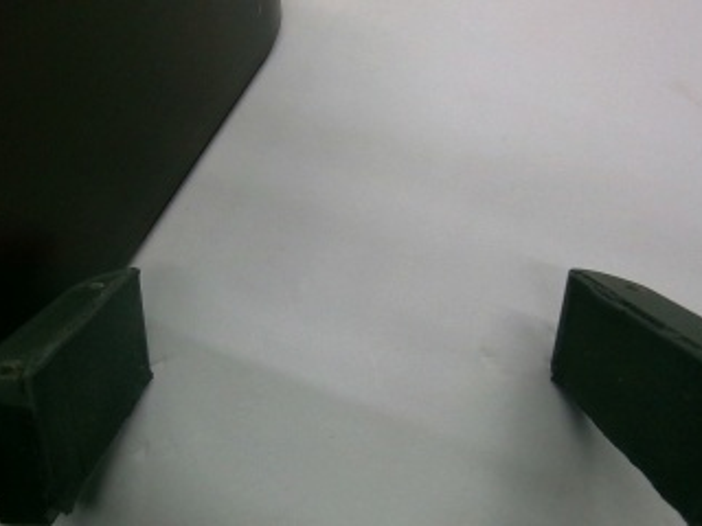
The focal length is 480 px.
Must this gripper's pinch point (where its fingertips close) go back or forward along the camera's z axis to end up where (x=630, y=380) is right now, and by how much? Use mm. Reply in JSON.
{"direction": "back", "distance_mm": 31}

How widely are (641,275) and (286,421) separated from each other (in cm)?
9.1

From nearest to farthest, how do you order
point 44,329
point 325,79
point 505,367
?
point 44,329 → point 505,367 → point 325,79

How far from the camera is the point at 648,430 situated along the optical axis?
7.9 cm

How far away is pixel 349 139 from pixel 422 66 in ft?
0.127

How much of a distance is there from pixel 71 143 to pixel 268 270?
0.053 meters

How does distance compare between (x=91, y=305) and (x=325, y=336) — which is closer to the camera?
(x=91, y=305)

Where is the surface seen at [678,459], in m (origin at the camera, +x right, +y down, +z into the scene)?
(0.049, 0.030, 0.076)

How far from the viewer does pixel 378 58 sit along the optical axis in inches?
6.20

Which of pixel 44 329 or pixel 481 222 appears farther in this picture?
pixel 481 222

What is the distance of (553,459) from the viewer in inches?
3.89

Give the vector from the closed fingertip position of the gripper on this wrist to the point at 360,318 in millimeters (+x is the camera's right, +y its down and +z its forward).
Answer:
(3, 5, 1)

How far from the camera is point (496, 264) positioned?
0.122m

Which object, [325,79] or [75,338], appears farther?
[325,79]

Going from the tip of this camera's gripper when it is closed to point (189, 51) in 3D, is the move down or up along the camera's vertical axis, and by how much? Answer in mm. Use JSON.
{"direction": "up", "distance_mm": 59}

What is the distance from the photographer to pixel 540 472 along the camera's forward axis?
97 mm

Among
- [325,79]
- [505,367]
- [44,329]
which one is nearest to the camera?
[44,329]

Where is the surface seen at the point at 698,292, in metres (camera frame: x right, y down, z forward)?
(0.080, 0.007, 0.117)

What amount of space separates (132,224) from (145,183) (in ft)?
0.036

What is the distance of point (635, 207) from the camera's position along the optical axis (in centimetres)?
13.0

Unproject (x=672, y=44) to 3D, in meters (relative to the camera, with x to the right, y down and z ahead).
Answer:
(0.102, -0.069, 0.160)

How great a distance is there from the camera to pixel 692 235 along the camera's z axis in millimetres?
125

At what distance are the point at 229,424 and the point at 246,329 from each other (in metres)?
0.022

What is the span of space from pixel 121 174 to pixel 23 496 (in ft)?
0.211

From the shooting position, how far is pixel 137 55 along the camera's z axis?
9.2 centimetres

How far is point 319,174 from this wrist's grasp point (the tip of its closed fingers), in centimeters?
4.0

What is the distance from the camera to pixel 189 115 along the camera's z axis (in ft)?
0.395
